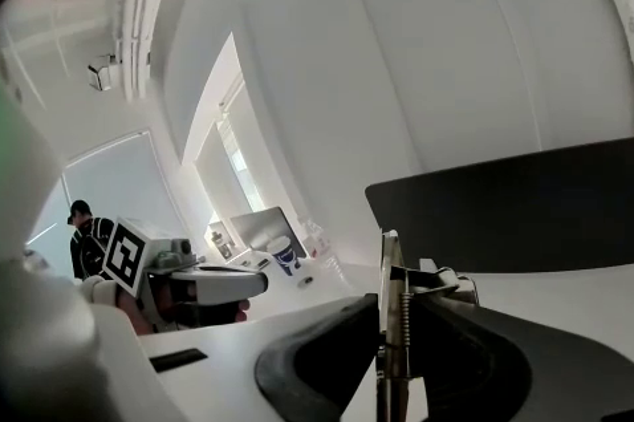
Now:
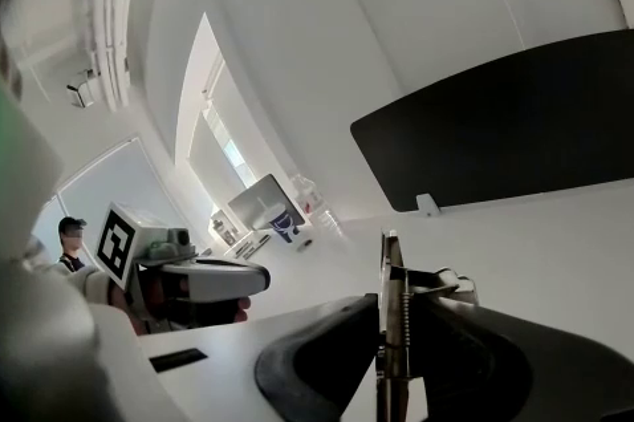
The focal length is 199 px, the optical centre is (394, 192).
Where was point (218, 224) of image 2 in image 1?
[216, 237]
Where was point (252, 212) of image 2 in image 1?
[252, 229]
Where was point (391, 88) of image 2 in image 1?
[407, 153]
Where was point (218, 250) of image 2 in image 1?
[212, 256]
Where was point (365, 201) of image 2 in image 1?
[368, 248]
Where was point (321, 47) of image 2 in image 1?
[343, 100]
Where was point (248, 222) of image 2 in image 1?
[247, 238]
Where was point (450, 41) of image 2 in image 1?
[468, 120]
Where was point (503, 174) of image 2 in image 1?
[502, 252]
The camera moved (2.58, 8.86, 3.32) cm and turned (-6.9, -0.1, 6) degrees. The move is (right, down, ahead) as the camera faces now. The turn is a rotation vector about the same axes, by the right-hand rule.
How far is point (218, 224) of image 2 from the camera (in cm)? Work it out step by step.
In image 1: (216, 237)
Lens distortion: too large to triangulate
Depth ≈ 129.4 cm
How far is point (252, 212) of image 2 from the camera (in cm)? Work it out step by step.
In image 1: (252, 229)
Lens distortion: too large to triangulate
Depth ≈ 105.6 cm
